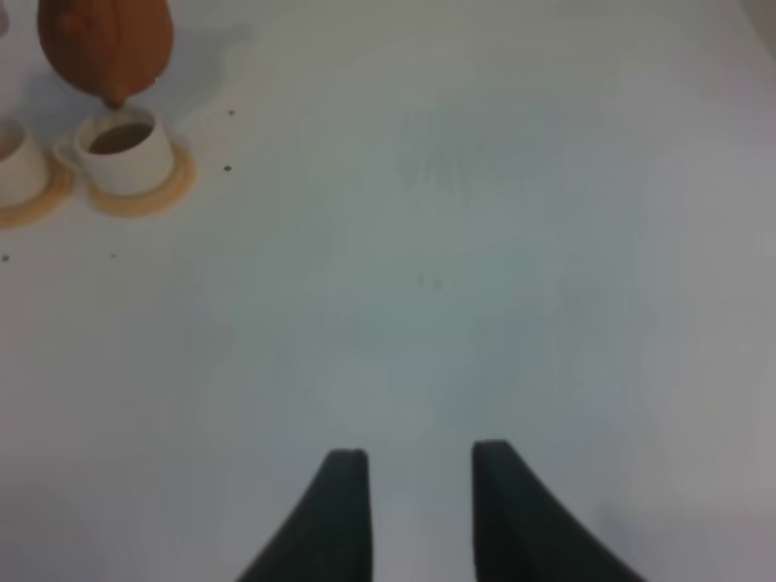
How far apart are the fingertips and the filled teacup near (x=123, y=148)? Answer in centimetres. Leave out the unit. 40.7
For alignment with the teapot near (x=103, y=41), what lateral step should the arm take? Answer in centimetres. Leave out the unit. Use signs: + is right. -16.1
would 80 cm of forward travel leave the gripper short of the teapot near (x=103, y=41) no
